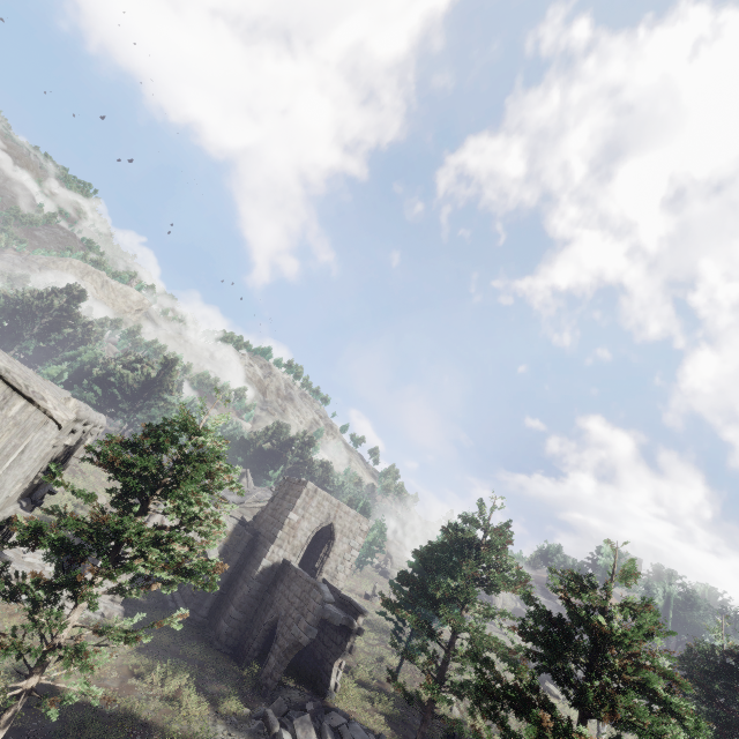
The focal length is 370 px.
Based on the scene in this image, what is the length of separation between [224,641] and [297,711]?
7.02 metres

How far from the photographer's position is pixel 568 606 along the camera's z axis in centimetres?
902

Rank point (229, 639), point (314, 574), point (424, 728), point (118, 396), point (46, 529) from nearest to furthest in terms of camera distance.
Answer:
1. point (46, 529)
2. point (424, 728)
3. point (229, 639)
4. point (314, 574)
5. point (118, 396)

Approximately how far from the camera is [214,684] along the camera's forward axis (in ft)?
53.4

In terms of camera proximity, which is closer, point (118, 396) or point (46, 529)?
point (46, 529)

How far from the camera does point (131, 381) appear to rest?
44.0 metres

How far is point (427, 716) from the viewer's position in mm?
14914

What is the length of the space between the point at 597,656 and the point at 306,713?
1276 cm

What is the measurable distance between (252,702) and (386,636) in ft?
65.9

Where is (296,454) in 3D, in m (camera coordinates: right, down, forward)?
(-11.91, 13.78, 60.00)

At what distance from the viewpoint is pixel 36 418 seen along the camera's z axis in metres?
8.31

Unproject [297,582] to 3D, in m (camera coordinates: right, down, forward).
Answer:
(-3.91, 11.54, 20.02)

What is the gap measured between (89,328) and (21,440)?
75772mm

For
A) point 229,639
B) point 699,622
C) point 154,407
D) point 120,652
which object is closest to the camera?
point 120,652

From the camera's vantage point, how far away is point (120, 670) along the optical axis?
1514 centimetres

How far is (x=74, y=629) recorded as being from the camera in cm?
1620

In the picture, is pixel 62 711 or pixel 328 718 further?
pixel 328 718

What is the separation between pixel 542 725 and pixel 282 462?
55.4 metres

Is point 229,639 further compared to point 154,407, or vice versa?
point 154,407

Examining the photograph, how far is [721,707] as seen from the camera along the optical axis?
13.4 meters

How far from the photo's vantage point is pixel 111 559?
34.4ft

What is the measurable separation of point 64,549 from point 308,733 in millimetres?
11171

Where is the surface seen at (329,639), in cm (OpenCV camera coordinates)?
(-218, 1473, 2019)
